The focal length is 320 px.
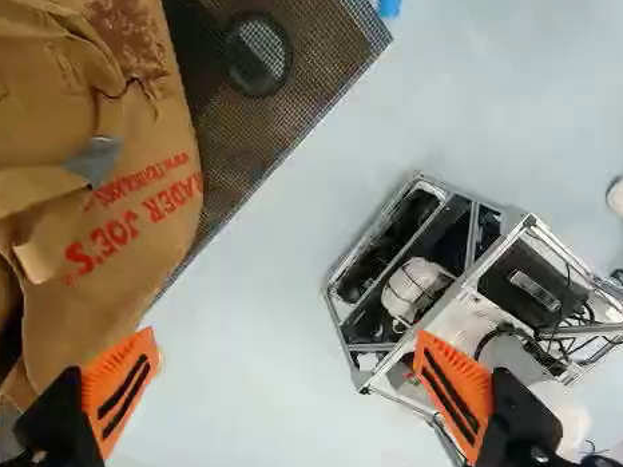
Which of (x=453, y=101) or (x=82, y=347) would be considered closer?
(x=82, y=347)

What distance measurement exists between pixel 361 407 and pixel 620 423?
1.730 meters

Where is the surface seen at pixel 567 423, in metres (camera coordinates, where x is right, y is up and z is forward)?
(0.415, -0.308, 0.511)

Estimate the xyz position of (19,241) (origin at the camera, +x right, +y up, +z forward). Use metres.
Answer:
(-0.147, -0.003, 0.149)

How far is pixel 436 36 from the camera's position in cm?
105.5

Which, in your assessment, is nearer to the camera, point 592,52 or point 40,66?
point 40,66

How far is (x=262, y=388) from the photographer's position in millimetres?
1415

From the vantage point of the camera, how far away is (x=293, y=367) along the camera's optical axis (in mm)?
1401

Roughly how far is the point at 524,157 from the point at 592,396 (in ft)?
5.081

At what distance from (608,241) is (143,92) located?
181.3 centimetres

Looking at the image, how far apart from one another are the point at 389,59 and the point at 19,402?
1.161 meters

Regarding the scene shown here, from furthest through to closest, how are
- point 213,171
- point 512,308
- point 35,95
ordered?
point 512,308
point 213,171
point 35,95

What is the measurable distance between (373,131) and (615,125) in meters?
0.898

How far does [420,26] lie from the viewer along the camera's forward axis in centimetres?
103.8

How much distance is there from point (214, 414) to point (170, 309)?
61.7 cm

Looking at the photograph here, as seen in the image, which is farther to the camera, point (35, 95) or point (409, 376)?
point (409, 376)

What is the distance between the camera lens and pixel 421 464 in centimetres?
182.1

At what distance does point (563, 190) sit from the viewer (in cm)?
130.7

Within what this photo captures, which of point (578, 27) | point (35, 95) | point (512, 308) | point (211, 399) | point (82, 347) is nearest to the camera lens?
point (82, 347)

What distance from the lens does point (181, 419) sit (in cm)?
139.6

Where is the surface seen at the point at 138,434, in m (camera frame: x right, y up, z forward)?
(-0.835, -0.964, 1.382)

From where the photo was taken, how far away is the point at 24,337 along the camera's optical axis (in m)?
0.152

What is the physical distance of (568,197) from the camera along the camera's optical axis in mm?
1322
